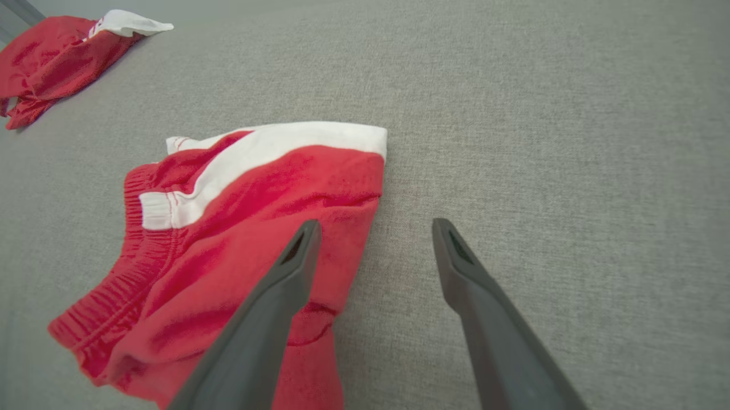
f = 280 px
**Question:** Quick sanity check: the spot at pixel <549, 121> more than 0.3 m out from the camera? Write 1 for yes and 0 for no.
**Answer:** 0

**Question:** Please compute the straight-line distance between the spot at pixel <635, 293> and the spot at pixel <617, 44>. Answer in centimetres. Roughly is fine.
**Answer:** 16 cm.

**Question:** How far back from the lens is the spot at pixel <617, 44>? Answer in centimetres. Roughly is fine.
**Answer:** 18 cm.

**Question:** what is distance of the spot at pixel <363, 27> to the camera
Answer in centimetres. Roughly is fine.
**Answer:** 25 cm.

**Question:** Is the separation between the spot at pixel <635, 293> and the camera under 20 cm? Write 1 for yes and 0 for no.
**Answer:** 1

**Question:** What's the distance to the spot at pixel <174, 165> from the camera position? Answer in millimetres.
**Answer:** 168 mm.

